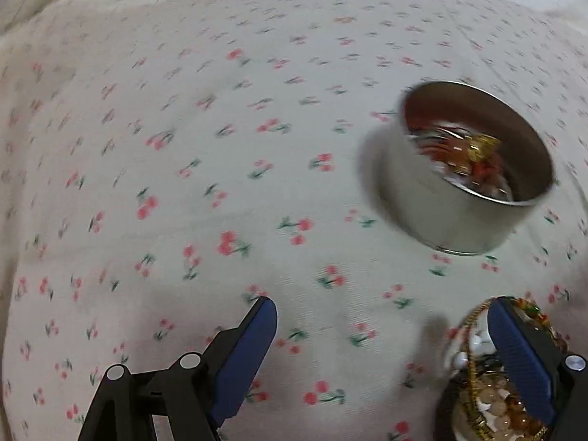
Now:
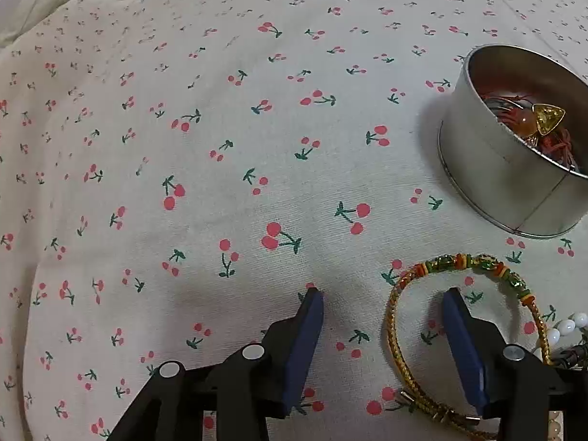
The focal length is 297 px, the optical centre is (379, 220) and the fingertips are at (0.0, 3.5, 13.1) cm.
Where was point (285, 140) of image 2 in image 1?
[243, 162]
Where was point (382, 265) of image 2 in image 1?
[319, 272]
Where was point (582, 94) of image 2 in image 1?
[516, 125]
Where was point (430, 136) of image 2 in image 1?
[369, 164]
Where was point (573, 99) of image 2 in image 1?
[509, 128]
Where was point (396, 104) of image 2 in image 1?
[342, 134]
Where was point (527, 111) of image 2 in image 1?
[462, 141]
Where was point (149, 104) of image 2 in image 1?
[128, 119]
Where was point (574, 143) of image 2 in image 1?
[508, 168]
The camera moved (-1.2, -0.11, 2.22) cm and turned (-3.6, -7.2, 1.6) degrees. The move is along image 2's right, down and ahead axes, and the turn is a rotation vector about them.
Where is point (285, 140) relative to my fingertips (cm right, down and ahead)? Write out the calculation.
Same point in image 1: (243, 162)
Lens distortion: too large to triangulate
Depth by eye ≈ 14.1 cm
Right of the camera ≈ -4.8 cm
Down from the camera ≈ -4.1 cm
From the fingertips = (right, down, depth) - fingertips = (-4.8, -4.1, 14.1) - (0.0, 3.5, 13.1) = (-4.8, -7.6, 1.0) cm
If I closed now, would that point be between the fingertips? no
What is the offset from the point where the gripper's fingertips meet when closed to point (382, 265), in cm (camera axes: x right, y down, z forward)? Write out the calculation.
Same point in image 1: (319, 272)
Lens distortion: too large to triangulate
Depth by eye ≈ 12.2 cm
Right of the camera = (x - centre x) × depth / focal length = (382 - 379) × 12.2 / 297 = 0.1 cm
Down from the camera = (y - centre y) × depth / focal length = (265 - 220) × 12.2 / 297 = 1.8 cm
From the fingertips = (right, down, depth) - fingertips = (0.1, 1.8, 12.2) - (0.0, 3.5, 13.1) = (0.1, -1.7, -0.9) cm
If I closed now, would that point be between the fingertips? maybe
